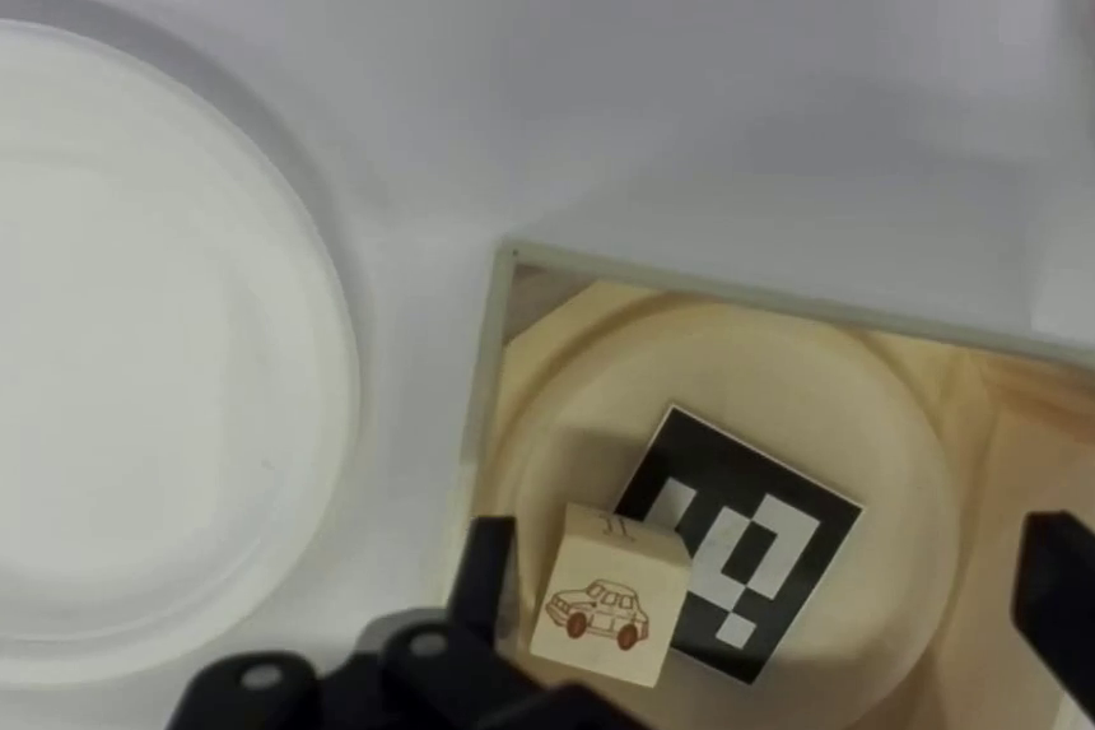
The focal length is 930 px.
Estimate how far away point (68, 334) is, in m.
0.218
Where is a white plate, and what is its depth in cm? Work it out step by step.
Location: (66, 366)
Edge pixels: (67, 33), (67, 683)
Size in pixels = 683 − 33 = 650 px
Real size ≈ 14.9 cm
Distance from the camera = focal length × real size ÷ size in pixels = 930 × 14.9 ÷ 650 = 21.3 cm
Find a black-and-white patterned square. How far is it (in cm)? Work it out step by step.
Location: (763, 525)
Edge pixels: (621, 497), (808, 599)
Size in pixels = √((808 − 621)² + (599 − 497)²) = 213 px
Real size ≈ 5.3 cm
Distance from the camera = focal length × real size ÷ size in pixels = 930 × 5.3 ÷ 213 = 23.1 cm
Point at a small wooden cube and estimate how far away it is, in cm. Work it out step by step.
Location: (616, 589)
Edge pixels: (549, 578), (679, 614)
Size in pixels = √((679 − 549)² + (614 − 578)²) = 135 px
Real size ≈ 2.9 cm
Distance from the camera = focal length × real size ÷ size in pixels = 930 × 2.9 ÷ 135 = 20.0 cm
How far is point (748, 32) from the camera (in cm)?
20.9
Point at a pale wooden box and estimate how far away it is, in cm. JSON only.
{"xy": [1052, 413], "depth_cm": 19.0}
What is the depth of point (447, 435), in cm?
22.8
